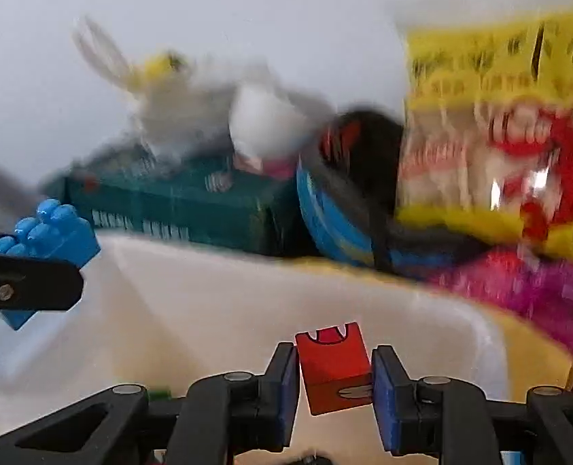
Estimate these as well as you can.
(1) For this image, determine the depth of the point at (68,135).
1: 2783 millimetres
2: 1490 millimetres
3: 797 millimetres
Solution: 3: 797 millimetres
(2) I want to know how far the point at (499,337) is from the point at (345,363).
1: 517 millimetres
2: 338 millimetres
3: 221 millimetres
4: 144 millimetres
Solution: 4: 144 millimetres
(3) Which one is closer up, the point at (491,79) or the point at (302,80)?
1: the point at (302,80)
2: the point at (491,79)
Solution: 2: the point at (491,79)
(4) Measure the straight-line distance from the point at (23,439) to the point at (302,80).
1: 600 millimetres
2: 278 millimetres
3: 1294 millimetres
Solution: 1: 600 millimetres
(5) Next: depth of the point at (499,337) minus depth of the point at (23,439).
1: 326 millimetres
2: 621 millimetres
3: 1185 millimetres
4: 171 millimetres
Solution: 4: 171 millimetres
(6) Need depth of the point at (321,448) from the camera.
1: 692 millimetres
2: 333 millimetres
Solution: 2: 333 millimetres
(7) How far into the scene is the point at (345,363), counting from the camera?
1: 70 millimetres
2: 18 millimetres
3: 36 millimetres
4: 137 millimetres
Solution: 4: 137 millimetres
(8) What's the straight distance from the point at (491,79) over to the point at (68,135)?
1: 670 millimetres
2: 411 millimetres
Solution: 1: 670 millimetres
